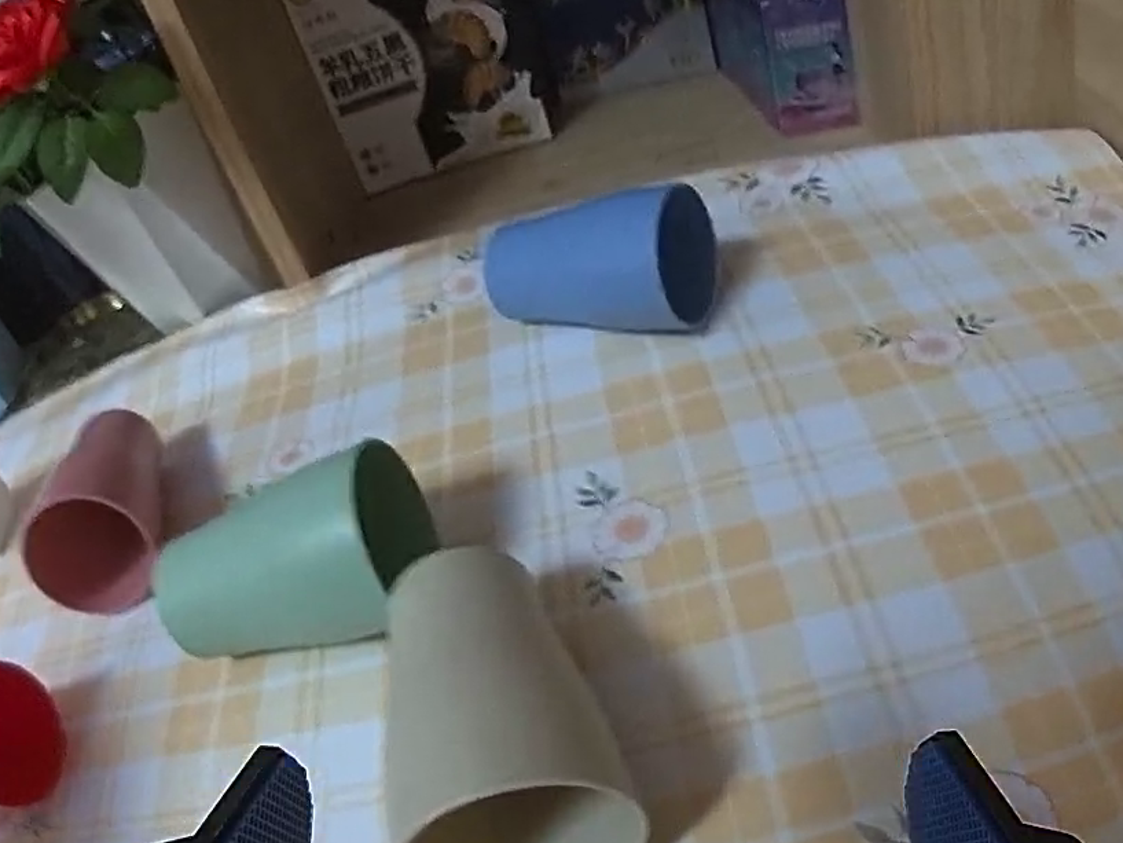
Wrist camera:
<question>Splitting the image with a vertical line between the beige cup at (542,755) and the teal cup at (305,557), is the teal cup at (305,557) in the right or left part?
A. right
B. left</question>
<answer>B.</answer>
<question>Looking at a see-through print of this image from behind, is the teal cup at (305,557) to the right or left of the beige cup at (542,755)?
A. right
B. left</question>
<answer>A.</answer>
